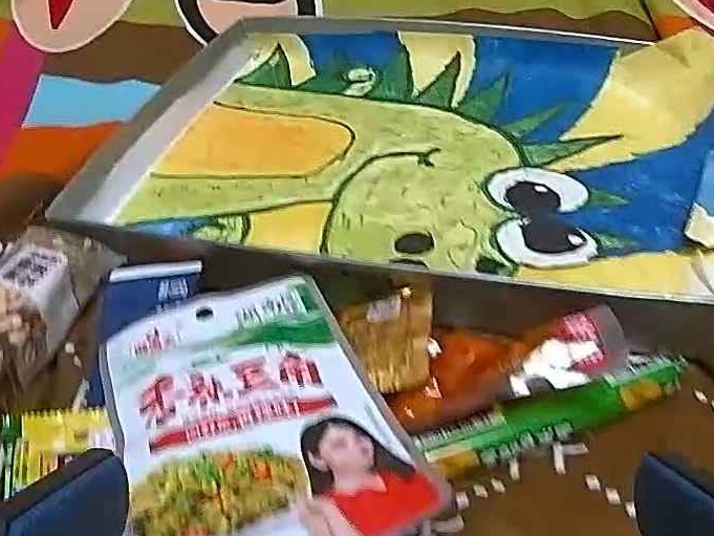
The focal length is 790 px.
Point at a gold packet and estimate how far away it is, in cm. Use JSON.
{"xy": [394, 337], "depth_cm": 30.1}
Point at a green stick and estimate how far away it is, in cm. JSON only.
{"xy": [552, 415], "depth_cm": 28.1}
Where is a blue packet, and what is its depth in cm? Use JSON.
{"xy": [153, 295], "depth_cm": 34.1}
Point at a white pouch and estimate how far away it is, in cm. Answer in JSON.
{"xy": [258, 436], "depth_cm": 25.8}
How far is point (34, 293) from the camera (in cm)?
31.5
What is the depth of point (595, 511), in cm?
25.4
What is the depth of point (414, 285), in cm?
32.9
